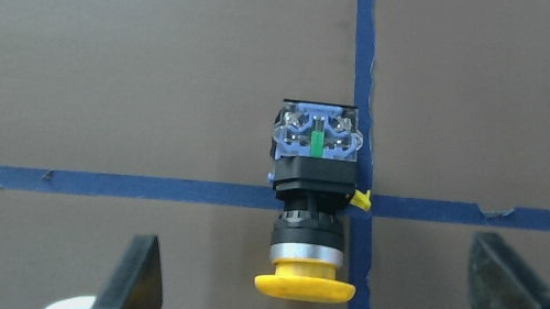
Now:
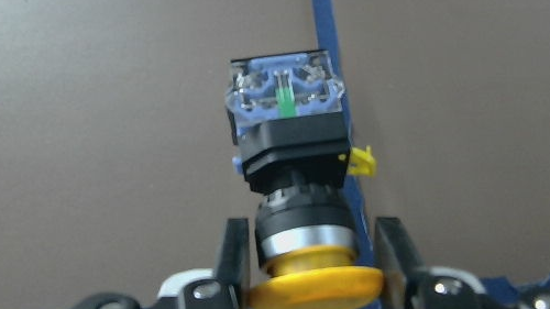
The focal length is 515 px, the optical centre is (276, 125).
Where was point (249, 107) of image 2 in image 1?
[289, 140]
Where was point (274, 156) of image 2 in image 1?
[298, 184]
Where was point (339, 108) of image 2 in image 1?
[355, 159]
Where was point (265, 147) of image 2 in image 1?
[293, 176]
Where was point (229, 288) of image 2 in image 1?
on the gripper
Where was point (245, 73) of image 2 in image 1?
[292, 111]
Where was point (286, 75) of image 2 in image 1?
[322, 121]
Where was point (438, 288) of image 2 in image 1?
on the gripper
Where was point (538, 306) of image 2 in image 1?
on the gripper
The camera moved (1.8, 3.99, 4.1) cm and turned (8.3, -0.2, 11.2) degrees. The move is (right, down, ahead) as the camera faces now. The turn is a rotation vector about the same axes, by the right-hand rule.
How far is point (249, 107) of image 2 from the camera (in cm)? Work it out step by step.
Same point in image 1: (289, 140)
Lens distortion: small
Corrected for the turn = (289, 140) rotated by (-8.3, 0.2, -11.2) degrees = (301, 212)
Disparity in y = 212 - 107 = 105 px
Pixels from centre = 212 - 125 = 87 px
Depth = (focal length * move down - pixels from centre * move ahead) / disparity = (515 * 3.99 - 87 * 4.1) / 105 = (2054.85 - 356.7) / 105 = 1698.15 / 105 = 16.2 cm
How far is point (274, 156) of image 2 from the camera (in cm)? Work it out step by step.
Same point in image 1: (298, 184)
Lens distortion: small
Corrected for the turn = (298, 184) rotated by (-8.3, 0.2, -11.2) degrees = (319, 255)
Disparity in y = 255 - 156 = 99 px
Pixels from centre = 255 - 125 = 130 px
Depth = (focal length * move down - pixels from centre * move ahead) / disparity = (515 * 3.99 - 130 * 4.1) / 99 = (2054.85 - 533) / 99 = 1521.85 / 99 = 15.4 cm
